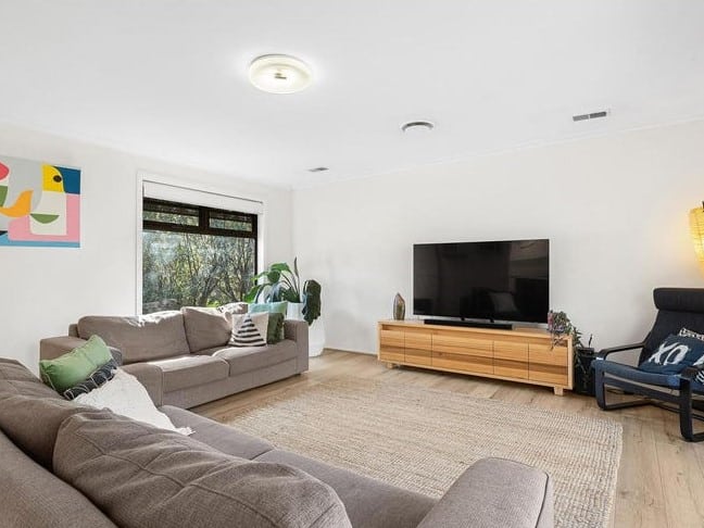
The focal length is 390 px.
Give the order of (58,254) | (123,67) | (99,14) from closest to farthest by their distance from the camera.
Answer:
(99,14) → (123,67) → (58,254)

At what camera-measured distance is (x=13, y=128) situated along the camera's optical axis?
3.32 meters

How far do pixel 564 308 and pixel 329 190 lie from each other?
3.38 meters

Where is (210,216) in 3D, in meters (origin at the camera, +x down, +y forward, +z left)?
(-0.62, 5.08, 1.85)

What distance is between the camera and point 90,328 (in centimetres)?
315

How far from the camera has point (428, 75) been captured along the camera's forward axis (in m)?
2.64

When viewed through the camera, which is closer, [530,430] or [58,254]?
[530,430]

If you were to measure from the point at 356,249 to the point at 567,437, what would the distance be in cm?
340

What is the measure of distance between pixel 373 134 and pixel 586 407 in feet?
9.94

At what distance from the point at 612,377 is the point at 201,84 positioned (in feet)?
12.4

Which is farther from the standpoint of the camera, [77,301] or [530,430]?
[77,301]

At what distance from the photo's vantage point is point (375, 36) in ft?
7.19

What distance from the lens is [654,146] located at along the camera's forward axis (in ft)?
11.9

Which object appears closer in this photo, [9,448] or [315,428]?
[9,448]

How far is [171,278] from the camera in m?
4.64

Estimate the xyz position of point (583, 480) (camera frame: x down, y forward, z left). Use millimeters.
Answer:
(1180, 2172, -1260)

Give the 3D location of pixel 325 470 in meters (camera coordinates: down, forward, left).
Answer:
(0.74, 1.40, 0.10)

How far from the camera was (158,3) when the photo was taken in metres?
1.91

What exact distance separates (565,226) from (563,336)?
3.78ft

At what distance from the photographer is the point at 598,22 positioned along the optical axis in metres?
2.12

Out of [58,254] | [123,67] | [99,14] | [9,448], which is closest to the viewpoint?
[9,448]

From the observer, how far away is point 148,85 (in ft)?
8.84

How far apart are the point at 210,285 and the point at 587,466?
4.32 m
